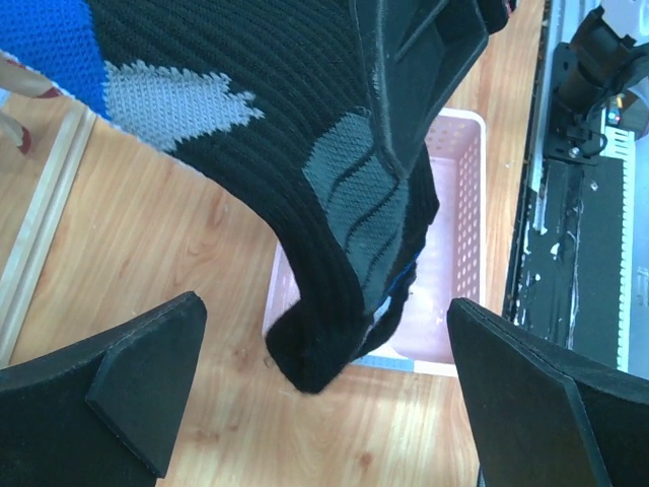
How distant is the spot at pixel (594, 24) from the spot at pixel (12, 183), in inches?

28.6 in.

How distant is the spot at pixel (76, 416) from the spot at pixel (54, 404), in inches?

0.3 in.

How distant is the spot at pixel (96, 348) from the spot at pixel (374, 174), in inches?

3.2 in.

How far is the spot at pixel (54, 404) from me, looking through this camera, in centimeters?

7.1 cm.

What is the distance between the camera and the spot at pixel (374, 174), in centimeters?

12.4 cm.

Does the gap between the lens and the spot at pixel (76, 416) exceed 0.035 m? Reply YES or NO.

YES.

